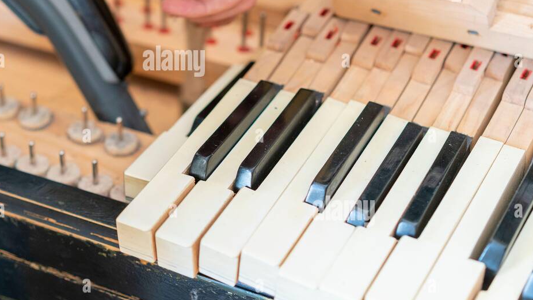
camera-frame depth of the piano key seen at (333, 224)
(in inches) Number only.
27.0
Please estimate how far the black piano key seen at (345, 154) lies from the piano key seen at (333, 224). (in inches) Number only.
1.9
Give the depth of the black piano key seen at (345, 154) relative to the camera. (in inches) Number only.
28.3
